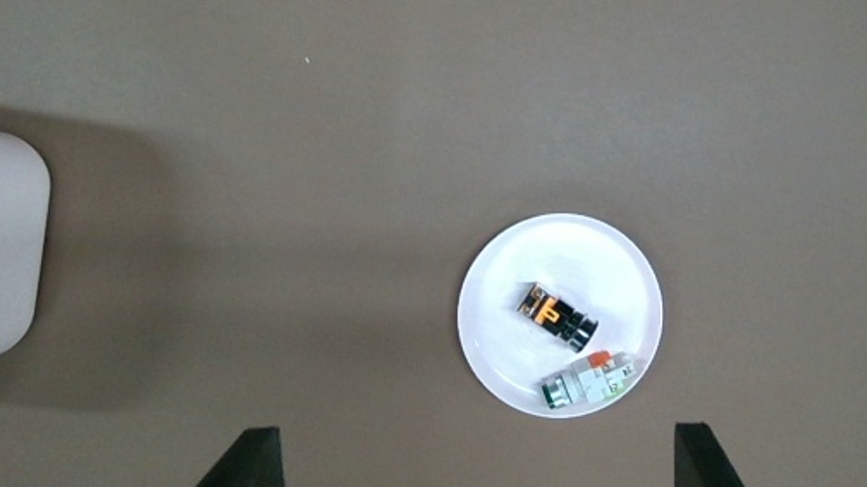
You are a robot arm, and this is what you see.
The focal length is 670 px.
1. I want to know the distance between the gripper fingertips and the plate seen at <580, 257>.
About 449 mm
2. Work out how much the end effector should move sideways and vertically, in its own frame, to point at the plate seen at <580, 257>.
Right by 68 mm and down by 48 mm
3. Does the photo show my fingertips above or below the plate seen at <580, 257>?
Below
